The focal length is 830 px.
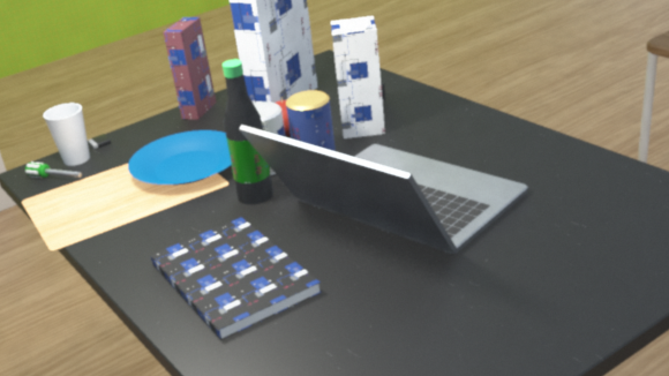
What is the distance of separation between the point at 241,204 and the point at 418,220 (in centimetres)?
34.6

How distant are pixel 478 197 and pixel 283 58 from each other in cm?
52.5

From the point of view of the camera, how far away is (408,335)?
102.6 cm

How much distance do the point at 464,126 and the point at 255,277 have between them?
21.92 inches

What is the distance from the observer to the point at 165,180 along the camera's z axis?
4.742ft

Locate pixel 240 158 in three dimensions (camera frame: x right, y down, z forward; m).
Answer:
(-0.148, -0.046, 1.308)

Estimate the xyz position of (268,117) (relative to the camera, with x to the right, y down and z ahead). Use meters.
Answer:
(-0.109, -0.117, 1.375)

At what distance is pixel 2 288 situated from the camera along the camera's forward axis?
8.398 feet

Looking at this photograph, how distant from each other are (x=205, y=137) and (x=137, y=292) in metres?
0.456

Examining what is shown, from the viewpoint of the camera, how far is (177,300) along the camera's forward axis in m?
1.139

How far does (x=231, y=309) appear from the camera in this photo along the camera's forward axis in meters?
1.079

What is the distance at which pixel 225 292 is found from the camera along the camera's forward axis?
111.4 centimetres

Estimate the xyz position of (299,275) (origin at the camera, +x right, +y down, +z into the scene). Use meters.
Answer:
(-0.048, 0.119, 1.132)

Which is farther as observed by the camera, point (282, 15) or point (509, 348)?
point (282, 15)

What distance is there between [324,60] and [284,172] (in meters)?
0.669

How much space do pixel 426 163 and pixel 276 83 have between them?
367mm

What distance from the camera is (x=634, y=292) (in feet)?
3.463

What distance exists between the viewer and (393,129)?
60.31 inches

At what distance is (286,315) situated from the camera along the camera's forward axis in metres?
1.085
